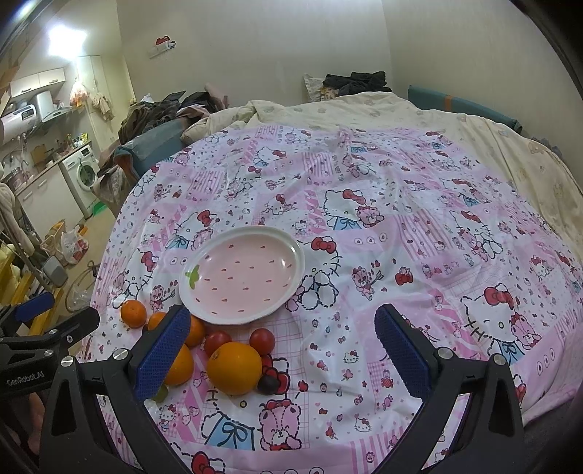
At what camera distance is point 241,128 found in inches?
33.32

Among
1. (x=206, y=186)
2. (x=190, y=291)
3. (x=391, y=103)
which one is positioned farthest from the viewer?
(x=391, y=103)

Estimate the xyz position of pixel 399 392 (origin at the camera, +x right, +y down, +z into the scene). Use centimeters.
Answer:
(11.8, 15.1, 16.7)

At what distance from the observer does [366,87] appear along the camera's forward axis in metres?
1.183

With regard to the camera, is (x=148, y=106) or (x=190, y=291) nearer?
(x=190, y=291)

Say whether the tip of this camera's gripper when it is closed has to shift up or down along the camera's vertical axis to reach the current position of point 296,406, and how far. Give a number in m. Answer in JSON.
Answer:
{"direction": "down", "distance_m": 0.129}

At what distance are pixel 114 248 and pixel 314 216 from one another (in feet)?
1.552

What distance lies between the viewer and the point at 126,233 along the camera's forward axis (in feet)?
1.537

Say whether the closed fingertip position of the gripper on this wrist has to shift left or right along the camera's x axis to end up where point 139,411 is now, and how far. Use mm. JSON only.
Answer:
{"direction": "left", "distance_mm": 43}

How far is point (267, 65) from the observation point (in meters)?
1.236

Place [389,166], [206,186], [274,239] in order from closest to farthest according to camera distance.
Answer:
[274,239]
[389,166]
[206,186]

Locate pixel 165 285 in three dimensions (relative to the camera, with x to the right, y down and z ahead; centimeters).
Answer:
(-19.6, 7.2, 33.7)

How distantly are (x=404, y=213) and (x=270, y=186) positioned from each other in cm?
31.3

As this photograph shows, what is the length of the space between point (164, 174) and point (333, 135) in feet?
2.010

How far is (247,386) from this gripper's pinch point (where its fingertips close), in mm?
133

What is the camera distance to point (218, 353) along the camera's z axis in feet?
0.687

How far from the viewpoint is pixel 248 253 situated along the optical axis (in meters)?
0.390

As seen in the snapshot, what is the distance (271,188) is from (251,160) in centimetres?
16.2

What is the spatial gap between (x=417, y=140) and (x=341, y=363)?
2.550 feet

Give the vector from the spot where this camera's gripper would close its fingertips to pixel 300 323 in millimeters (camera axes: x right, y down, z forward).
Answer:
(21, 63, 136)

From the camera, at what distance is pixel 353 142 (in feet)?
2.141

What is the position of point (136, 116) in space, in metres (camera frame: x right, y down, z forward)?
(-0.649, -0.560, 0.728)

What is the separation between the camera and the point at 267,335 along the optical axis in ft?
0.809

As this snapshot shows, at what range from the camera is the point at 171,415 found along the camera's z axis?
0.178 meters

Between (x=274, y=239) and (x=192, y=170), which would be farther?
(x=192, y=170)

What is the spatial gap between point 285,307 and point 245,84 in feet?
5.234

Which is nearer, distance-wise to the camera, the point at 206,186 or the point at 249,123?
the point at 206,186
